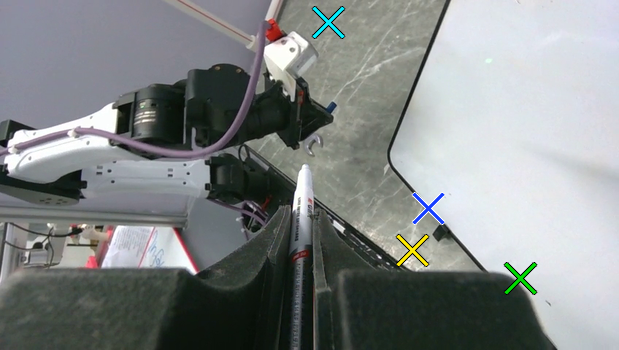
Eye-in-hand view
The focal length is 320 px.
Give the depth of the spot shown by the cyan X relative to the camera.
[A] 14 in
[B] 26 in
B

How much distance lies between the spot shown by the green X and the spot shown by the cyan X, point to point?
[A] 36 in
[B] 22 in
B

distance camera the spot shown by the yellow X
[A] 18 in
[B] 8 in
A

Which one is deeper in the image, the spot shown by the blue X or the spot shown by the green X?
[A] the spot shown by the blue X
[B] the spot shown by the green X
A

